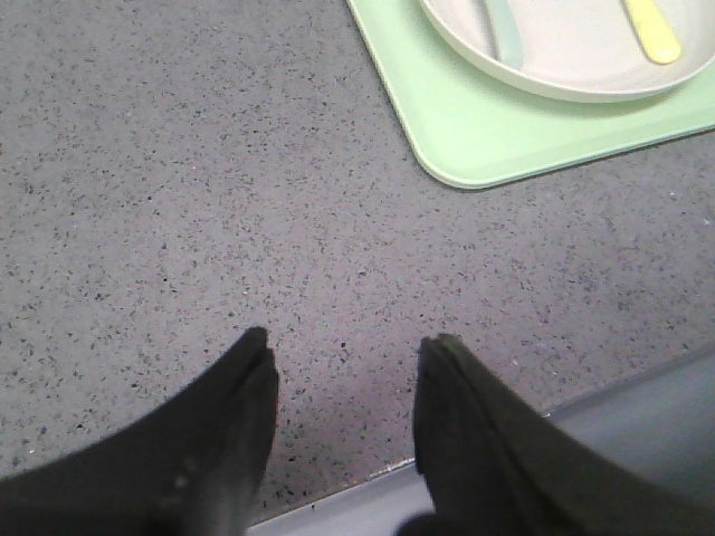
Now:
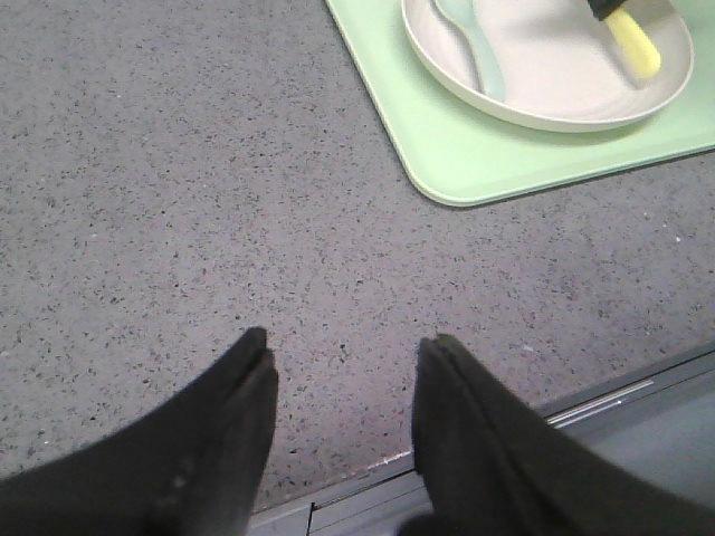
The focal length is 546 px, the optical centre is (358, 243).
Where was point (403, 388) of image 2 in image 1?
[408, 389]
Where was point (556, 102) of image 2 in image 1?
[578, 67]
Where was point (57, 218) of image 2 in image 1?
[36, 206]
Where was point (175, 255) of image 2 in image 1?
[164, 246]
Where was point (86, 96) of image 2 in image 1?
[63, 67]
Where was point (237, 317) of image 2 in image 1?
[230, 314]
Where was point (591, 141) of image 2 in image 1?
[615, 111]
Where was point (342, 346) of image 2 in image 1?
[343, 345]
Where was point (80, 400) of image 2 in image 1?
[66, 406]
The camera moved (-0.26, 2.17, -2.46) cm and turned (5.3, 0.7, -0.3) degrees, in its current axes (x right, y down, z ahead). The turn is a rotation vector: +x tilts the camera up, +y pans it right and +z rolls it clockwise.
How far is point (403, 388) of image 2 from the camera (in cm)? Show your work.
In image 1: (408, 389)
Lens distortion: small
Without the rotation = (408, 389) rotated by (-5.3, -0.7, 0.3) degrees = (402, 445)
Parallax in y = 445 - 388 = 57 px
Pixels from centre = 445 - 243 = 202 px
Depth = (focal length * move down - pixels from centre * move ahead) / parallax = (546 * 2.17 - 202 * (-2.46)) / 57 = (1184.82 - (-496.92)) / 57 = 1681.74 / 57 = 29.5 cm
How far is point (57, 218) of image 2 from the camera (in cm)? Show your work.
In image 1: (36, 206)
Lens distortion: small
Without the rotation = (36, 206) rotated by (-5.3, -0.7, 0.3) degrees = (28, 255)
Parallax in y = 255 - 218 = 37 px
Pixels from centre = 255 - 243 = 12 px
Depth = (focal length * move down - pixels from centre * move ahead) / parallax = (546 * 2.17 - 12 * (-2.46)) / 37 = (1184.82 - (-29.52)) / 37 = 1214.34 / 37 = 32.8 cm
